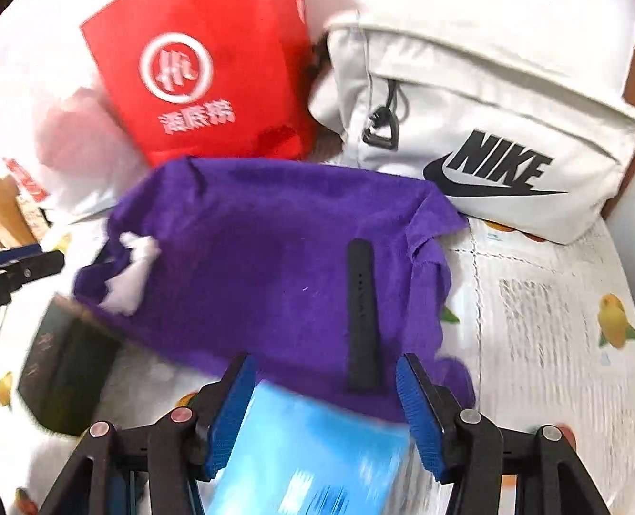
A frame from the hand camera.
Prompt: Which is nearer to the camera, would you say: pixel (216, 431) or pixel (551, 140)?
Response: Pixel (216, 431).

Prompt: Is it pixel (213, 67) or pixel (502, 352) that's closer to the camera?
Response: Pixel (502, 352).

Prompt: What's the distance between pixel (502, 352) and pixel (168, 80)? No need to be exact.
Response: 41 cm.

Prompt: depth from camera for pixel (343, 392)
No need to be exact.
Response: 18 cm.

Prompt: Checking: how far is pixel (549, 169) from my camera right now? No need to be exact.
Response: 19 cm.

Prompt: How far off is pixel (168, 80) from whoever took this picture? No need to be exact.
Response: 24 cm.

Prompt: Taking depth into account, what's the distance between pixel (213, 67) and pixel (551, 140)? No need to be exact.
Response: 32 cm.

Prompt: Estimate the distance that separates pixel (343, 392) and pixel (549, 169). No need to be exact.
Response: 25 cm.

